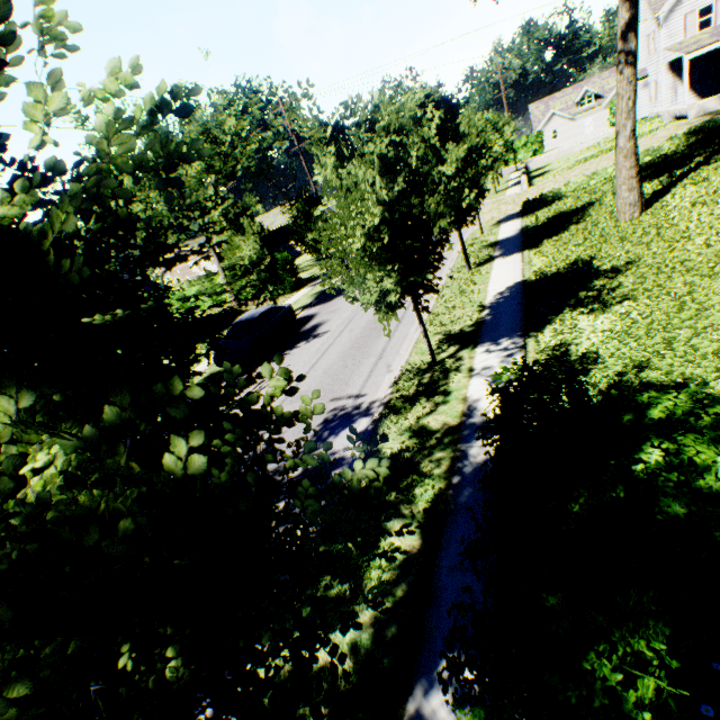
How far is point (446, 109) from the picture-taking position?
1328cm

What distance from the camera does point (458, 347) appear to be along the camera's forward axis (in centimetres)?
984

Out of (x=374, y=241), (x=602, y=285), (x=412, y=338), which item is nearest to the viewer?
(x=374, y=241)

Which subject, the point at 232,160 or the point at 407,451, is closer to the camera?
the point at 407,451

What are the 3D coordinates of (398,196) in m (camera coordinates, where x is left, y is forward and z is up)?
(-0.79, 7.37, 3.35)

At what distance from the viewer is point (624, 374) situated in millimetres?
6348

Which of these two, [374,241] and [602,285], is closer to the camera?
[374,241]

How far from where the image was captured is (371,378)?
1034cm

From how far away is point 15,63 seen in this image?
181 centimetres

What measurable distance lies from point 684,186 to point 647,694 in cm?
1725

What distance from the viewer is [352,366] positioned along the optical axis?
11.6m

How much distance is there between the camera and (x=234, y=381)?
1.39 meters

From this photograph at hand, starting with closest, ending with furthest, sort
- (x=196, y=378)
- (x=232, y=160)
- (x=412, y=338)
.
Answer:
(x=412, y=338), (x=196, y=378), (x=232, y=160)

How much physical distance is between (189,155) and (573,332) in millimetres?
8695

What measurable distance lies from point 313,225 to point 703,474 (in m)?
24.7

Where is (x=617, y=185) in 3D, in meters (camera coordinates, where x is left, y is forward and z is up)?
(-9.14, 12.80, 6.22)

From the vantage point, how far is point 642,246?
34.4 feet

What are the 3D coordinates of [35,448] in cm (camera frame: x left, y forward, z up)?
(130, 145, -35)

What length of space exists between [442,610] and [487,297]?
33.1ft

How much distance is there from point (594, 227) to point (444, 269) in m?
6.30

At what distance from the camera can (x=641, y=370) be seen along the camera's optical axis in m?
6.29

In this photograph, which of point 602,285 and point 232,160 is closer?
point 602,285

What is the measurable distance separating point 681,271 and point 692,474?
7.81 metres
